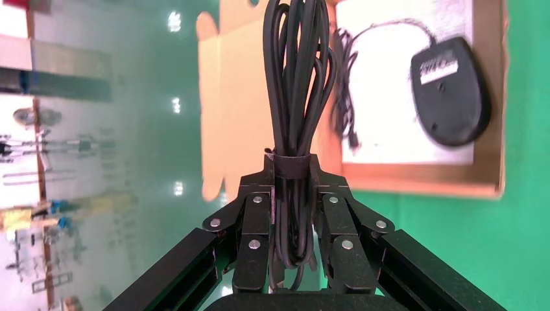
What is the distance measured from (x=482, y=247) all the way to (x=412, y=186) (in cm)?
8.3

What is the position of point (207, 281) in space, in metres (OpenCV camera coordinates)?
(-0.024, 0.044, 0.100)

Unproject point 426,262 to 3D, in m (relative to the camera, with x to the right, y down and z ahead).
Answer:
(0.048, 0.033, 0.089)

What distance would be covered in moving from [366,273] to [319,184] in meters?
0.058

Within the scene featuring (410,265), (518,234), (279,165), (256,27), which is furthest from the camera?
(256,27)

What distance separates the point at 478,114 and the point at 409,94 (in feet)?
0.225

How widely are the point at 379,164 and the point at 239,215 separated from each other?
0.820ft

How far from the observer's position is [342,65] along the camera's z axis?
1.134ft

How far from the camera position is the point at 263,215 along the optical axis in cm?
11.1

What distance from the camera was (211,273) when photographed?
0.335ft

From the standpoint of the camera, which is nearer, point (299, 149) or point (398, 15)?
point (299, 149)

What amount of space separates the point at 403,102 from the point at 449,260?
0.559 ft

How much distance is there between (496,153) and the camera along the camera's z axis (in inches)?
10.01

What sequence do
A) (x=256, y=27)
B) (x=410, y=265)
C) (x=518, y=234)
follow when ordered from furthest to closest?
(x=256, y=27) > (x=518, y=234) > (x=410, y=265)

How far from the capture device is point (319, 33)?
5.30 inches

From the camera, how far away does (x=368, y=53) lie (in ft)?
1.063

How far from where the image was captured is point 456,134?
0.266 metres

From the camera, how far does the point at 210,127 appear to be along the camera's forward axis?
483 millimetres

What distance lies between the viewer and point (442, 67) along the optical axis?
0.270 meters

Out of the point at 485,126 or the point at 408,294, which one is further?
the point at 485,126

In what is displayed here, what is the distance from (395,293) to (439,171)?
0.743 feet

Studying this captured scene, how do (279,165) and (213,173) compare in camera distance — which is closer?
(279,165)

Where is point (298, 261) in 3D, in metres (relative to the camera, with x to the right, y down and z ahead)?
(0.013, 0.060, 0.164)
